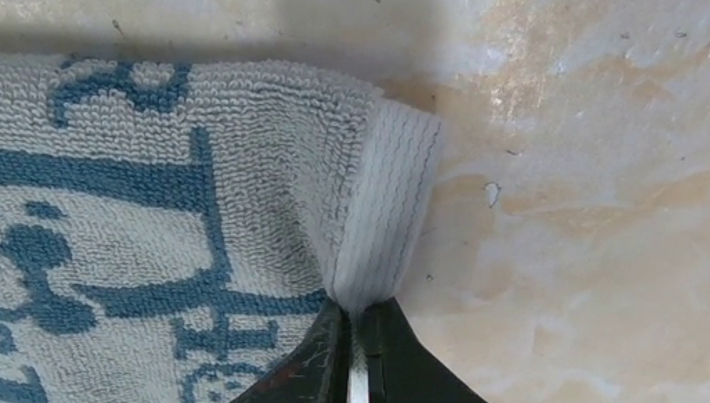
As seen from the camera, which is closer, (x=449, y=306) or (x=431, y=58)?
(x=431, y=58)

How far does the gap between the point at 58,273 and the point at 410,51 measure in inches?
3.56

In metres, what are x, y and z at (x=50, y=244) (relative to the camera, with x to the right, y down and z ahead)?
(-0.064, 0.009, 0.129)

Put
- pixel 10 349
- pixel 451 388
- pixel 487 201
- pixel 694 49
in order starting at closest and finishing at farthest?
pixel 451 388 < pixel 694 49 < pixel 487 201 < pixel 10 349

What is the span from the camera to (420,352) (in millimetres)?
101

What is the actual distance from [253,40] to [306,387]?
0.204ft

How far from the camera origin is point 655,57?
0.109 metres

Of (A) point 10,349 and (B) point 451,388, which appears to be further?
(A) point 10,349

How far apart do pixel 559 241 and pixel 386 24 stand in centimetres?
6.4

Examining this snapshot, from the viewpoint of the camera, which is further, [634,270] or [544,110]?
[634,270]

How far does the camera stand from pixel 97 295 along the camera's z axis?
0.138 meters

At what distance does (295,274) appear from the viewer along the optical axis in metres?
0.131

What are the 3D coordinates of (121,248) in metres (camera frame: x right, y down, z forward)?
(-0.050, 0.010, 0.129)

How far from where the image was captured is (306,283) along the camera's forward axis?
0.133m

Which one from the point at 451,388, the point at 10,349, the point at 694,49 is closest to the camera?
the point at 451,388

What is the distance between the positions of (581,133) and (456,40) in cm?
3.3

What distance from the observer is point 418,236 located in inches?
5.02

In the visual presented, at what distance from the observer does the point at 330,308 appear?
0.127 meters

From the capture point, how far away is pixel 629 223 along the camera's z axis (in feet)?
0.432

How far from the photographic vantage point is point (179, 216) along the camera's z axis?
123 millimetres

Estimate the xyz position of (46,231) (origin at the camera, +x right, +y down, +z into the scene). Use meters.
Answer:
(-0.064, 0.006, 0.127)

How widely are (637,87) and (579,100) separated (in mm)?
11
